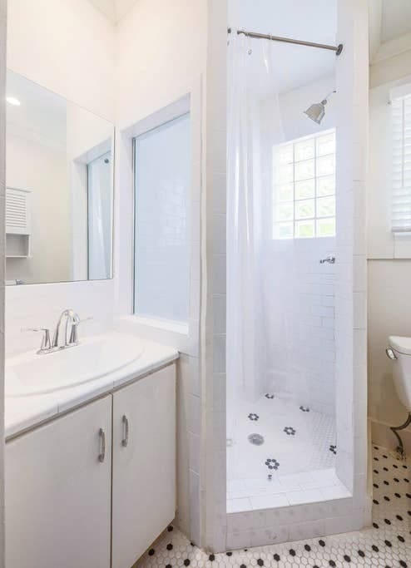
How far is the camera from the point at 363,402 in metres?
1.17

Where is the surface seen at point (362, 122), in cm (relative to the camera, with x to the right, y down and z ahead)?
(71, -73, 114)

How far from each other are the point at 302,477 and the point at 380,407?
824 millimetres

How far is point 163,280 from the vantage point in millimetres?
1459

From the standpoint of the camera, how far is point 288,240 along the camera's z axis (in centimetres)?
145

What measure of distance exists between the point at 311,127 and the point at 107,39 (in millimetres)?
1314

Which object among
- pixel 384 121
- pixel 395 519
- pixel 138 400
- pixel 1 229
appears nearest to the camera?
pixel 1 229

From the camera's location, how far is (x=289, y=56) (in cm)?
156

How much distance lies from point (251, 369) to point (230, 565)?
799 mm

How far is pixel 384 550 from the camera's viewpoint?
1091 millimetres

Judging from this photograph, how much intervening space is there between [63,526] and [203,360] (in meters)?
0.65

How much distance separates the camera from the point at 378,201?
162 cm

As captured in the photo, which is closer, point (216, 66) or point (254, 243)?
point (216, 66)

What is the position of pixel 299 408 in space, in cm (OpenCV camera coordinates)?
(64, 86, 175)

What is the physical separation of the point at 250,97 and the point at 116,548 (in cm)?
203

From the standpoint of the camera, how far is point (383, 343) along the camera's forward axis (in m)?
1.66

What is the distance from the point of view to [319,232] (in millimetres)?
1705

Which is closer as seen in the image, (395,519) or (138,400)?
(138,400)

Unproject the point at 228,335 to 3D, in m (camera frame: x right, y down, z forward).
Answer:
(0.11, 0.26, 1.27)

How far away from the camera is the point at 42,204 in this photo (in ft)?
4.02

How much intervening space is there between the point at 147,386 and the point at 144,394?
3 cm

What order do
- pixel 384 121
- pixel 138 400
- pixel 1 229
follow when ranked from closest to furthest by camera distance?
pixel 1 229 < pixel 138 400 < pixel 384 121
